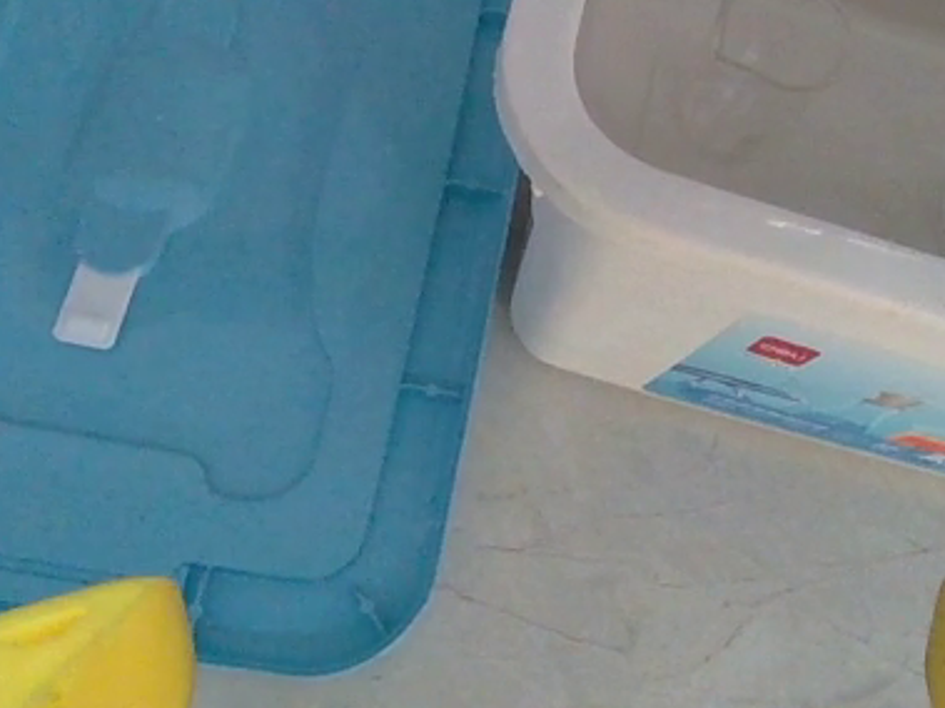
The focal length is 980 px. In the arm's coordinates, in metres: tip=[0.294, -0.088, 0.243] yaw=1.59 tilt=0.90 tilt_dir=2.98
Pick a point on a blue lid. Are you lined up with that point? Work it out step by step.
Blue lid: at (135, 18)
Where the gripper would land if lowered vertically: (390, 679)
Offset right in the picture ≈ -0.106 m
Offset up in the picture ≈ 0.221 m
Picture right, in the arm's axes = (cos(yaw), sin(yaw)) = (cos(1.59), sin(1.59)) = (-0.019, 1.000)
Picture up, in the arm's axes = (-sin(yaw), cos(yaw)) = (-1.000, -0.019)
Move = offset right * picture right + offset up * picture up = -0.106 * (-0.019, 1.000) + 0.221 * (-1.000, -0.019) = (-0.219, -0.110) m
New position = tip + move = (0.294, -0.088) + (-0.219, -0.110) = (0.075, -0.198) m
Length of the move = sqrt((-0.219)^2 + (-0.110)^2) = 0.245 m
Lined up (within 0.02 m)? 0.245 >= 0.02, so no
